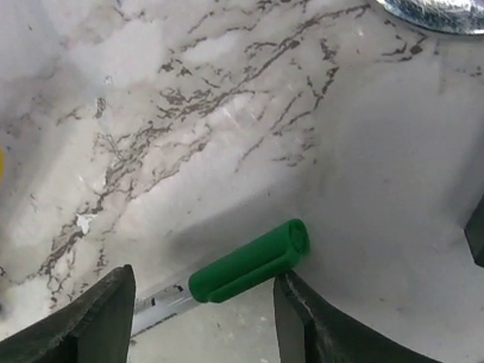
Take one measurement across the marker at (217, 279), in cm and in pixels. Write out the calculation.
Actual size ~ 1.2 cm
Edge pixels: (210, 264), (228, 299)
Size in pixels = sqrt((228 - 210)**2 + (299 - 264)**2) = 39 px
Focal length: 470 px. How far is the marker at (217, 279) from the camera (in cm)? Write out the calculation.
Distance = focal length * actual size / size in pixels = 470 * 1.2 / 39 = 14.5 cm
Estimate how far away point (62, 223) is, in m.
0.177
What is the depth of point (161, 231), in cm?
16.3
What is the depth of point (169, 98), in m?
0.146
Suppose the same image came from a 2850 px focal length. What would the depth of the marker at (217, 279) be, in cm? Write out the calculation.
Distance = focal length * actual size / size in pixels = 2850 * 1.2 / 39 = 87.7 cm
